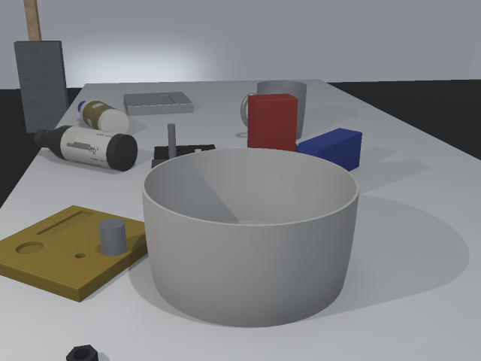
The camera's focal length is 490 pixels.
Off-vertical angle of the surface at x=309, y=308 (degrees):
8
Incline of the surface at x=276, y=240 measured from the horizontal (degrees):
90
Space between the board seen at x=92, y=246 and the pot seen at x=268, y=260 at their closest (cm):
1
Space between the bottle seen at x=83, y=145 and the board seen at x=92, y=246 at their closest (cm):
14
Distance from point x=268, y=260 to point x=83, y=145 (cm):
47
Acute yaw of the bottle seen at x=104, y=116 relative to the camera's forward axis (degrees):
35
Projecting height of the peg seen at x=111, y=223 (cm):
3
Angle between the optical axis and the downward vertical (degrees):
69
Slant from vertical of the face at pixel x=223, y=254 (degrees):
1
